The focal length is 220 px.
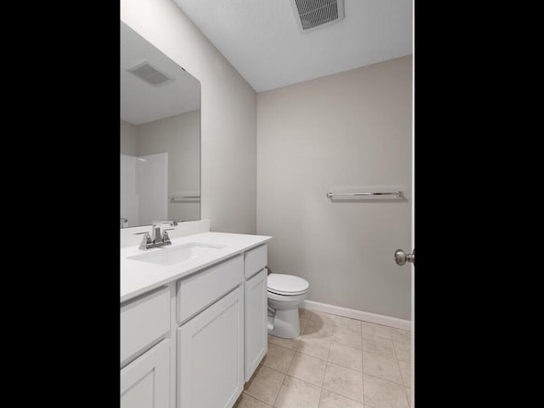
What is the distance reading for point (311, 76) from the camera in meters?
2.11

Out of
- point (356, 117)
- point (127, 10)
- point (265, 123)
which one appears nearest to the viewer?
point (127, 10)

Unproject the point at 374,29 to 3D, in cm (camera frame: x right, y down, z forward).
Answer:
(74, -126, 159)

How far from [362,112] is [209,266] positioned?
185 centimetres

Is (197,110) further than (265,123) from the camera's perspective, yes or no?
No

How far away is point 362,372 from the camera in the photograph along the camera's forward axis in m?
1.39

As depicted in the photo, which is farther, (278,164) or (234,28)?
(278,164)

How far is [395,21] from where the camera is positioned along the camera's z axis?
1532mm

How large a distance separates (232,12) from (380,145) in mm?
1504

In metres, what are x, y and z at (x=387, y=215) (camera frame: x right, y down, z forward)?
(0.99, 0.10, 1.92)

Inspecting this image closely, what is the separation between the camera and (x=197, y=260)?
3.01 ft

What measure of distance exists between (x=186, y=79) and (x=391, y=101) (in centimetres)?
164

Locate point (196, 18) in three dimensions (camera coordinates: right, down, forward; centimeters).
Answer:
(-51, -125, 146)

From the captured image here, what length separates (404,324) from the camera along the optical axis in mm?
1871

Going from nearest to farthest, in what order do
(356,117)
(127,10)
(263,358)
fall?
(127,10) → (263,358) → (356,117)

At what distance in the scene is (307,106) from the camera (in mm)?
2174

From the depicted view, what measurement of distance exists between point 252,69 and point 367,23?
0.96 meters

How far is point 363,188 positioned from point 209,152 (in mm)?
1355

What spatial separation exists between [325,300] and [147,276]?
1.81m

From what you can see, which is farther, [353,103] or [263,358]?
[353,103]

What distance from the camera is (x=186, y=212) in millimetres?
1474

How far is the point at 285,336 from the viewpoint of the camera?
172cm

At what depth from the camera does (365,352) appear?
1581mm
